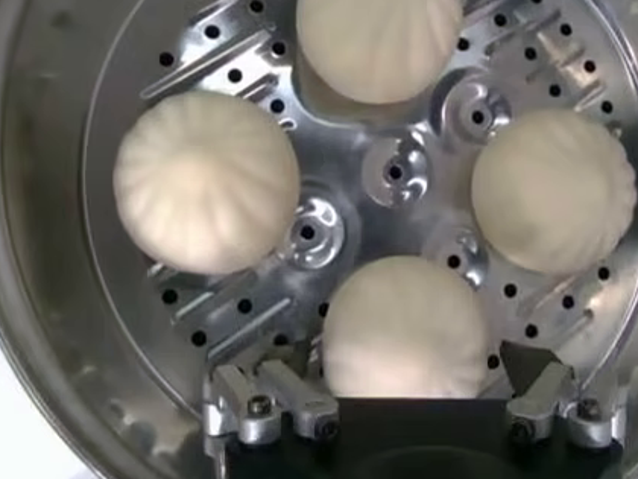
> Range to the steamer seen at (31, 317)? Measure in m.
0.17 meters
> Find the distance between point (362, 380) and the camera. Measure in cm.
22 centimeters
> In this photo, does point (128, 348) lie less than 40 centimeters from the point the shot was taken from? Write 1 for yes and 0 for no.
1
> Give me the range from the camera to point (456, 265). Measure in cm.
24 centimeters
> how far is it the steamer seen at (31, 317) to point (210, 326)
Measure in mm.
79 millimeters
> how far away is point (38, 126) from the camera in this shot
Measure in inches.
8 inches
